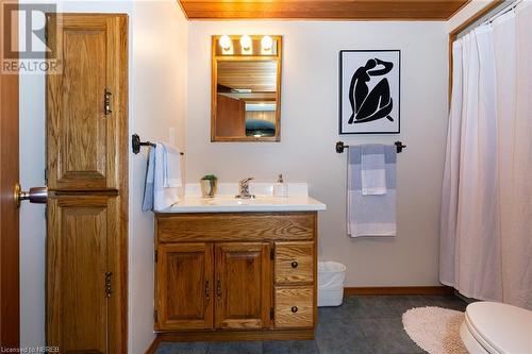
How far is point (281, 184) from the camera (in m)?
2.432
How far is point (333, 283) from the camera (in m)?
2.301
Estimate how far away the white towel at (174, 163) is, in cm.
178.9
